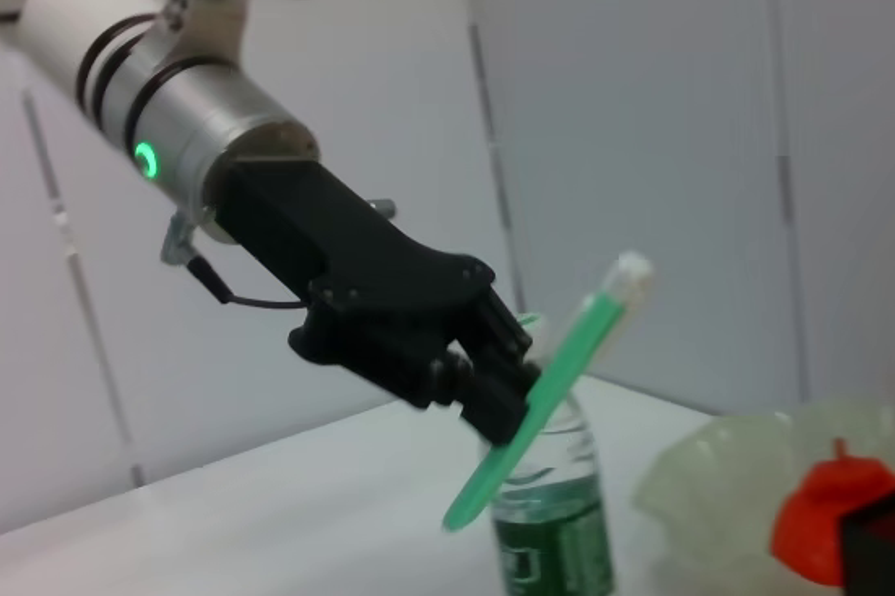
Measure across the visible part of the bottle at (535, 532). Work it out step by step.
True size ≈ 5.7 cm
Edge pixels: (496, 538), (605, 522)
Size in pixels = √((605 - 496)² + (538 - 522)²) = 110 px
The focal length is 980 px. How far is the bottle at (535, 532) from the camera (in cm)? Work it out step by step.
Distance from the camera = focal length × true size / size in pixels = 980 × 5.7 / 110 = 50.8 cm
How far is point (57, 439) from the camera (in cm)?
87.8
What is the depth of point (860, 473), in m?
0.508
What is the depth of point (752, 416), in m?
0.636
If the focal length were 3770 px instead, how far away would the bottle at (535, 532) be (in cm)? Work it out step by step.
Distance from the camera = focal length × true size / size in pixels = 3770 × 5.7 / 110 = 195.4 cm
